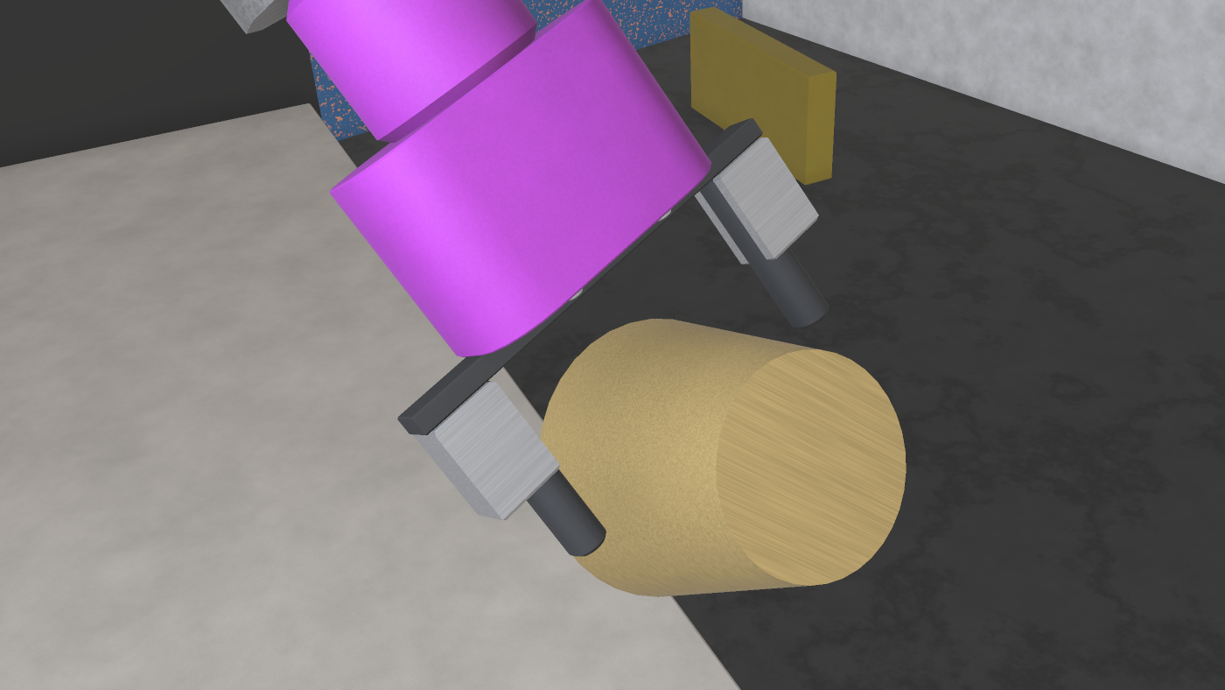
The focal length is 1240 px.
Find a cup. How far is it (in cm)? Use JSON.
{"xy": [725, 459], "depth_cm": 30.7}
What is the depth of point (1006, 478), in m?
2.03
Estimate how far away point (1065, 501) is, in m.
1.97
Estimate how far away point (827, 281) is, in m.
2.59
